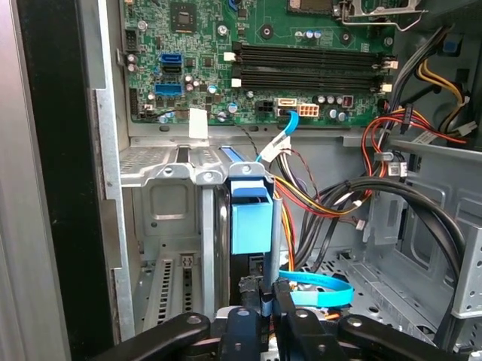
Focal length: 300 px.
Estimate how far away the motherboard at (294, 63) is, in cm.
26.3
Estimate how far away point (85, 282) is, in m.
0.125
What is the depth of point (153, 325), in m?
0.204
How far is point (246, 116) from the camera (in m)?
0.274
